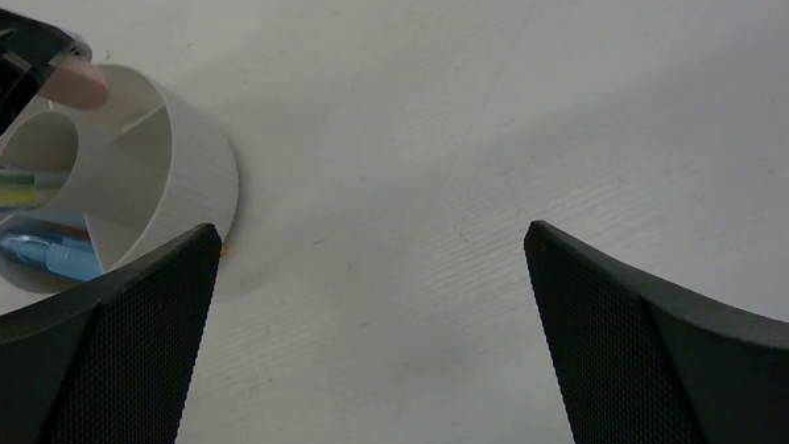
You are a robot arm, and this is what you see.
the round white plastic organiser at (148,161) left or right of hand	Left
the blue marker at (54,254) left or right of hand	Left
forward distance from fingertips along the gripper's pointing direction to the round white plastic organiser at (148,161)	128mm
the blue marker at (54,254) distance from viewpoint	314mm
